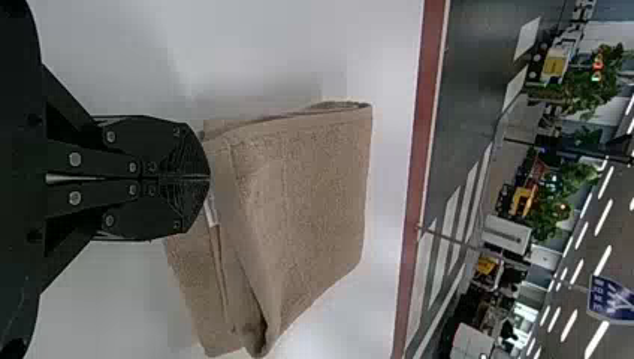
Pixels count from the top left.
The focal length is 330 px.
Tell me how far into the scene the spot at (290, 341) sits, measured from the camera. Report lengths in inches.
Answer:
17.0 inches or so.
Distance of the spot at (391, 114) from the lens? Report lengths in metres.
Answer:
Roughly 0.463 metres from the viewpoint.
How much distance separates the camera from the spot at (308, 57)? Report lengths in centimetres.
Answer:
Estimated at 30.2 centimetres.
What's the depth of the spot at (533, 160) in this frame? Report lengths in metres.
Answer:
It's about 10.567 metres away.
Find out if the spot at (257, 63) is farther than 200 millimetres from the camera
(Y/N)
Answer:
Y
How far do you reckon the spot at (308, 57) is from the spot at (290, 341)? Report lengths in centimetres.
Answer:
Approximately 35.8 centimetres.
